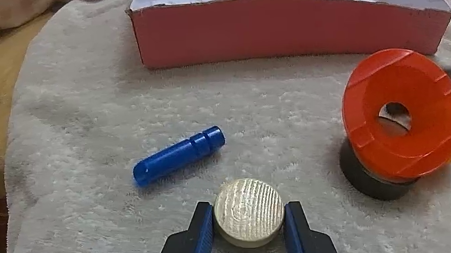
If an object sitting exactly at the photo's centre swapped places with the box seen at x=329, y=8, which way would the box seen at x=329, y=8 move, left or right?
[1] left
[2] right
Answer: [1] left
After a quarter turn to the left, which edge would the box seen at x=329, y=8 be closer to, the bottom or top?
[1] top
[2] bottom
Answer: [1] top
